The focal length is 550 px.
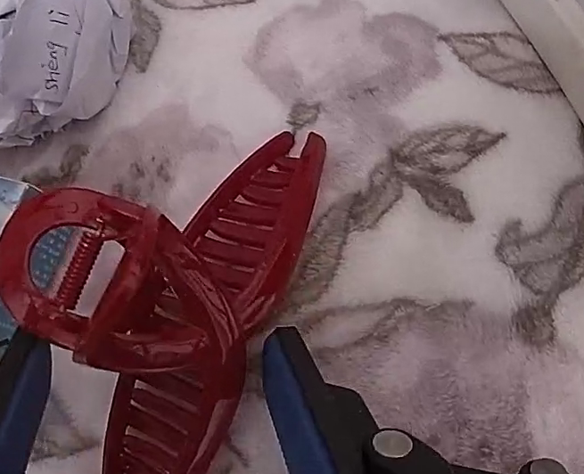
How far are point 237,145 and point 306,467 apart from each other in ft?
0.339

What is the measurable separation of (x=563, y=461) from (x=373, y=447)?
0.063 metres

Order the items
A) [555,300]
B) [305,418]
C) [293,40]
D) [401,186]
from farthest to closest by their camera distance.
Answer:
[293,40]
[401,186]
[555,300]
[305,418]

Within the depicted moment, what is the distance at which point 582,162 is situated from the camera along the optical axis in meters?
0.135

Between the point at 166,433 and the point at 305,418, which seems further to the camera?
the point at 166,433

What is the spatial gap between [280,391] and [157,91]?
11.9 cm

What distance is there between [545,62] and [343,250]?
84mm

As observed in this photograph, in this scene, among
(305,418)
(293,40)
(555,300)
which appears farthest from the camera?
(293,40)

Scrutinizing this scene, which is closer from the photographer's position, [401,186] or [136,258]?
[136,258]

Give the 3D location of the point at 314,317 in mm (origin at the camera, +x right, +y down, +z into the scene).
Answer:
(6, 20, 140)

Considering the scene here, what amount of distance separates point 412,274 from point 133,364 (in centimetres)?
7.1

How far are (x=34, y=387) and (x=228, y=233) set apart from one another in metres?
0.061

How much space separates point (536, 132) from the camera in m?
0.141

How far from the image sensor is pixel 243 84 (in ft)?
0.567

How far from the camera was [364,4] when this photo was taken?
6.80 inches

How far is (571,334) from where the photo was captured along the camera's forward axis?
0.396 feet

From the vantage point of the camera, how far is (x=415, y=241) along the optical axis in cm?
14.0

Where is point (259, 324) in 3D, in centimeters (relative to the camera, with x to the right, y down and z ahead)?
(-0.8, 2.3, 14.2)

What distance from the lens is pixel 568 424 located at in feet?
0.372

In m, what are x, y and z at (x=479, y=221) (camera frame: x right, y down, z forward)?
(0.049, -0.003, 0.137)

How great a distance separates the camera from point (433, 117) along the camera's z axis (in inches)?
5.96

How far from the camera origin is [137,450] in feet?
0.416

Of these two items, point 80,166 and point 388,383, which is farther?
point 80,166
